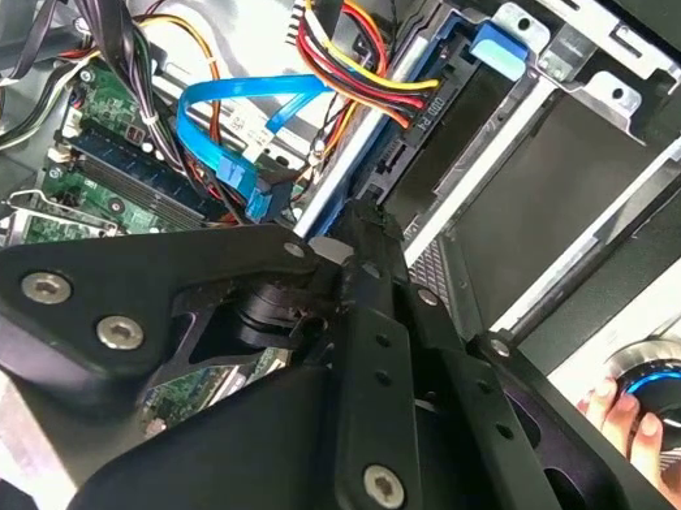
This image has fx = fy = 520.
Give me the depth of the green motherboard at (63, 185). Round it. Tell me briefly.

I'd estimate 34cm.

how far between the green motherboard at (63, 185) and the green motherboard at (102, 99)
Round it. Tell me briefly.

7cm or so.

